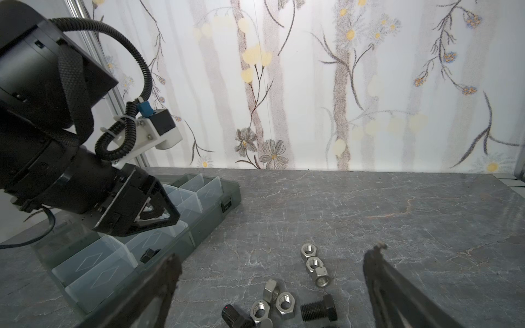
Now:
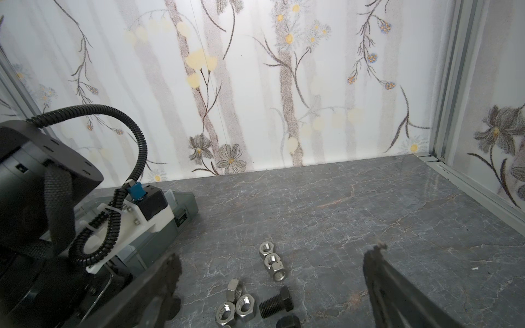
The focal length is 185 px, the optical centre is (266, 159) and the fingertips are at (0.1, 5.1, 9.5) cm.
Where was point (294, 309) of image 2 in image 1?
[337, 320]
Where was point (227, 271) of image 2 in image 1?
[267, 265]
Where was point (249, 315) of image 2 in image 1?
[289, 314]
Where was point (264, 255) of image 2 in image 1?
[306, 257]
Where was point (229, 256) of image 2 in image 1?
[270, 250]
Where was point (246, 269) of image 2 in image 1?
[286, 267]
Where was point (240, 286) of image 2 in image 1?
[278, 288]
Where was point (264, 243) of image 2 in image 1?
[306, 245]
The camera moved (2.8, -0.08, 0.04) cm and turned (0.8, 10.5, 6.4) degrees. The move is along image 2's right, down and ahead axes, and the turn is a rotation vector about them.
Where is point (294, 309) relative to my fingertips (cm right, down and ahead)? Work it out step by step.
Same point in image 1: (337, 320)
Lens distortion: small
Corrected for the turn = (337, 320) rotated by (-0.8, -10.5, -6.4) degrees = (317, 308)
Shift in x = 317 - 294 = 23 px
Pixels from centre = 317 - 266 = 51 px
Depth = (focal length * move right - pixels from centre * move ahead) / shift = (185 * 2.8 - 51 * 0.04) / 23 = (518 - 2.04) / 23 = 515.96 / 23 = 22.4 cm
Right of the camera: about 3.3 cm
Down from the camera: about 17.0 cm
Offset = (right, down, depth) - fingertips = (3.3, 17.0, 22.4) - (0.1, 5.1, 9.5) = (3.2, 11.9, 12.9) cm
Is that point where the fingertips would close? no
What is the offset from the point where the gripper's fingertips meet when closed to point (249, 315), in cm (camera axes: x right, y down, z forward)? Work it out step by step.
Same point in image 1: (289, 314)
Lens distortion: small
Corrected for the turn = (289, 314) rotated by (-0.8, -10.5, -6.4) degrees = (272, 315)
Shift in x = 272 - 249 = 23 px
Pixels from centre = 272 - 266 = 6 px
Depth = (focal length * move right - pixels from centre * move ahead) / shift = (185 * 2.8 - 6 * 0.04) / 23 = (518 - 0.24) / 23 = 517.76 / 23 = 22.5 cm
Right of the camera: about -2.2 cm
Down from the camera: about 17.8 cm
Offset = (right, down, depth) - fingertips = (-2.2, 17.8, 22.5) - (0.1, 5.1, 9.5) = (-2.3, 12.7, 13.0) cm
Is that point where the fingertips would close? no
